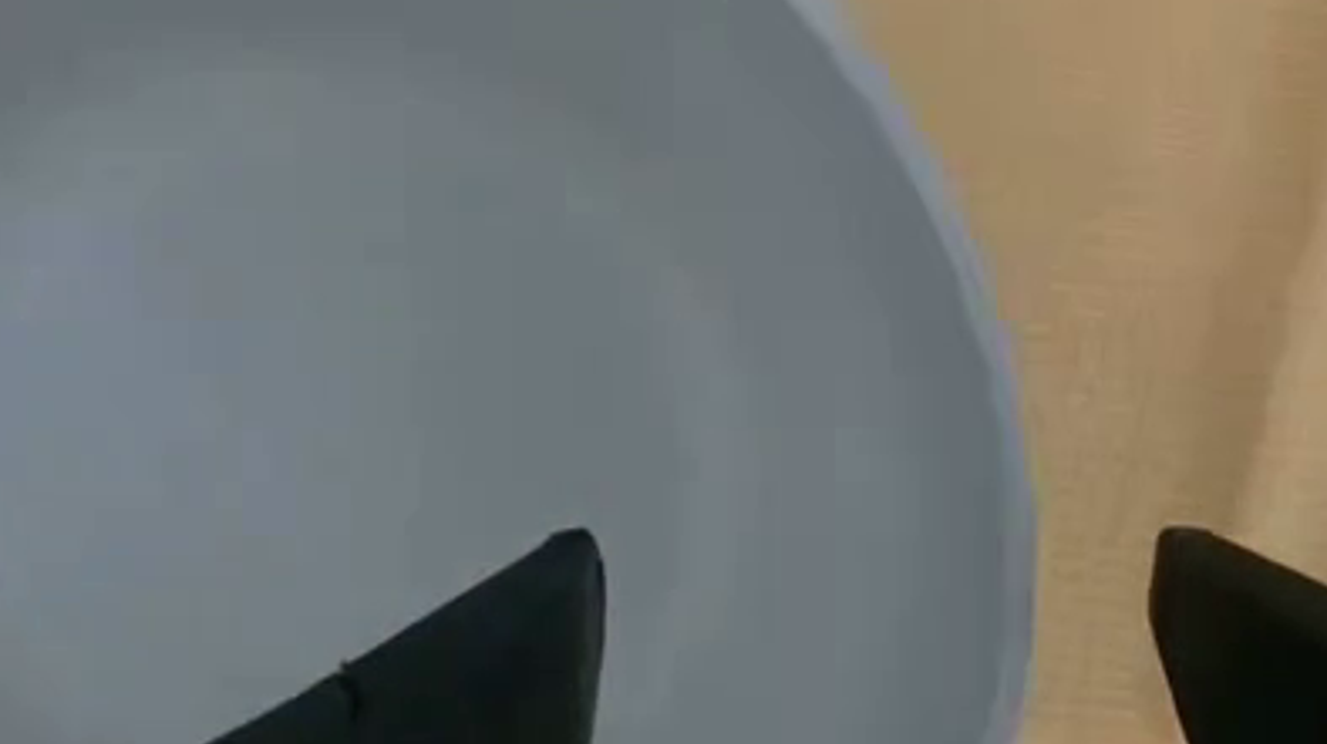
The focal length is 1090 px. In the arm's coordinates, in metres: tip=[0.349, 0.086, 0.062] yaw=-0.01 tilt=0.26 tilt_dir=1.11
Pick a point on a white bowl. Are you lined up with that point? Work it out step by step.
White bowl: at (311, 358)
Spot straight below the gripper: (815, 482)
Gap right in the picture ≈ -0.074 m
Gap up in the picture ≈ 0.019 m
Picture right, in the arm's axes = (cos(yaw), sin(yaw)) = (cos(-0.01), sin(-0.01)) = (1.000, -0.010)
Picture up, in the arm's axes = (-sin(yaw), cos(yaw)) = (0.010, 1.000)
Move = gap right × picture right + gap up × picture up = -0.074 × (1.000, -0.010) + 0.019 × (0.010, 1.000) = (-0.074, 0.020) m
Goal = tip + move = (0.349, 0.086) + (-0.074, 0.020) = (0.275, 0.106) m
Length of the move = √((-0.074)² + 0.020²) = 0.077 m
Lined up (within 0.02 m)? 0.077 ≥ 0.02, so no
